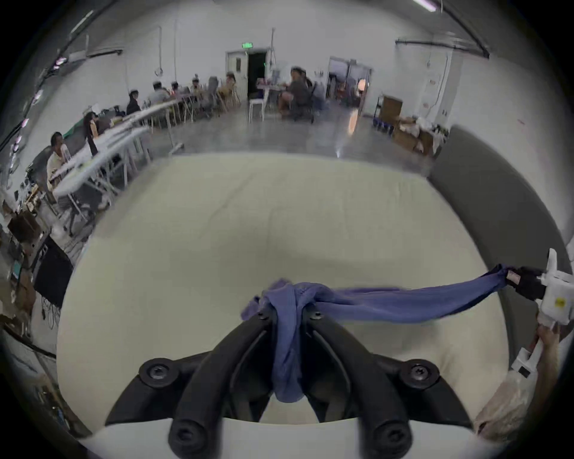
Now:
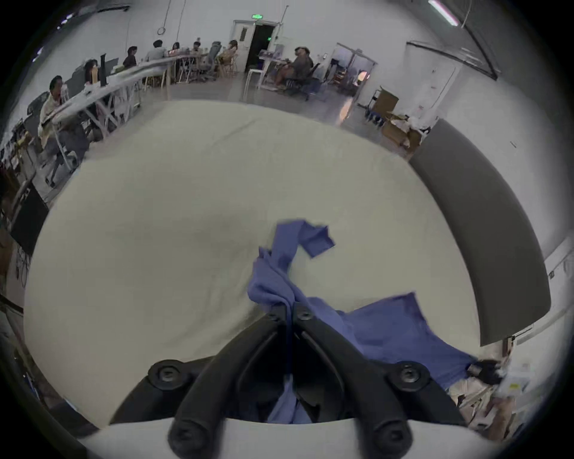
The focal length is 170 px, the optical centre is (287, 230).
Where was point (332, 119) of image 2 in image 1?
[341, 138]
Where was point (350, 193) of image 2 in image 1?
[365, 260]
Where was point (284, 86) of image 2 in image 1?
[288, 111]
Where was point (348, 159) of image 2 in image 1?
[361, 205]
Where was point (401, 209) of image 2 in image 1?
[426, 257]
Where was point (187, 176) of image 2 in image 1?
[182, 270]
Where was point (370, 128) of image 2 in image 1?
[380, 137]
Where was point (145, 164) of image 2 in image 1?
[141, 252]
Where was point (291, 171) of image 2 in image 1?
[293, 247]
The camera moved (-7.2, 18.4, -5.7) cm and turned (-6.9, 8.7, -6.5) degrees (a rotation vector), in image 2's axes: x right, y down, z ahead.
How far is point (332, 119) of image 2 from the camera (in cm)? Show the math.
Same point in image 1: (341, 138)
Lens distortion: too large to triangulate
Estimated depth ≈ 276.8 cm
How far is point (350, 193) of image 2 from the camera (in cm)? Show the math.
Same point in image 1: (365, 260)
Lens distortion: too large to triangulate
Estimated depth ≈ 57.3 cm
